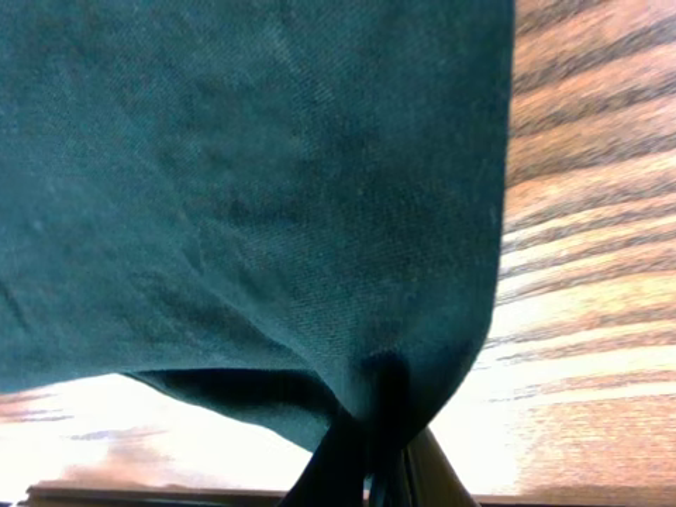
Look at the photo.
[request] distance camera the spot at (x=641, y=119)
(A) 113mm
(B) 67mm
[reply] (B)
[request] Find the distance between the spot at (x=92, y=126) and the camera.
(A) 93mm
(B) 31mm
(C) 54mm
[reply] (A)
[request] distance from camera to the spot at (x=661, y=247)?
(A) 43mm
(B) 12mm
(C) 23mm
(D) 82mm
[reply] (D)
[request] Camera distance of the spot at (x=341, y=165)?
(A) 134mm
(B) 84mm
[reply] (B)
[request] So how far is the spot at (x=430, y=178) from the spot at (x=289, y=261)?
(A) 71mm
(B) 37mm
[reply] (B)
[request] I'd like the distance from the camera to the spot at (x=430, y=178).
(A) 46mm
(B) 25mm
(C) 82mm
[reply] (C)
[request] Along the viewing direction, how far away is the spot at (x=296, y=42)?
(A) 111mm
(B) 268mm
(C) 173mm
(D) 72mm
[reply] (D)
